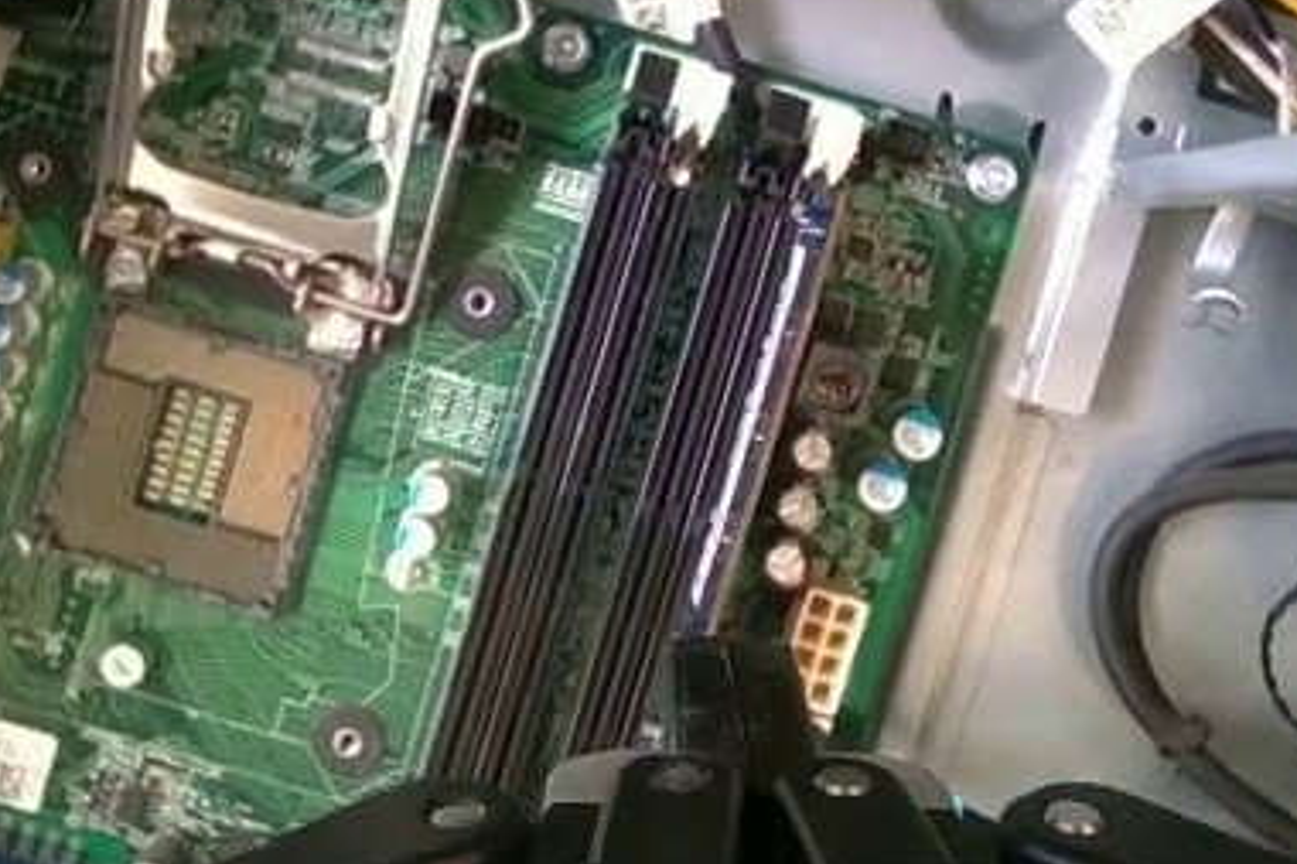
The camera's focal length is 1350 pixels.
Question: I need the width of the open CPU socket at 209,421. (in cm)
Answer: roughly 4.0 cm

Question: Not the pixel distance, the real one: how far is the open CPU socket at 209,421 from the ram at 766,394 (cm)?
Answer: roughly 9.0 cm

